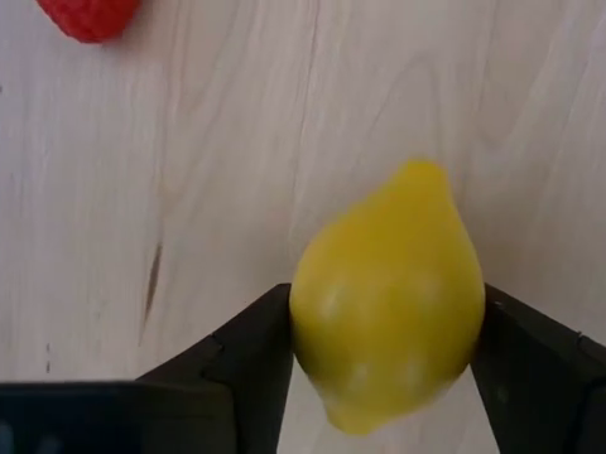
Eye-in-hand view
Does the gap between the lens and the spot at (208, 30) exceed 23 centimeters? Answer: No
the depth at the yellow toy lemon located at (388, 309), in cm? Number only. Answer: 7.4
Does the gap between the lens and the spot at (379, 228) exceed 3 centimeters? Answer: Yes
what depth is the spot at (495, 386) at
In cm, please. Number only. Answer: 7.2
Compared with the spot at (489, 228), is the spot at (404, 353) farther from the camera? Answer: No
Quick one: depth of the spot at (554, 143), in cm? Number only. Answer: 10.1
If I'm looking through this camera, how far away is the spot at (44, 175), in cm? Number only. Answer: 13.6
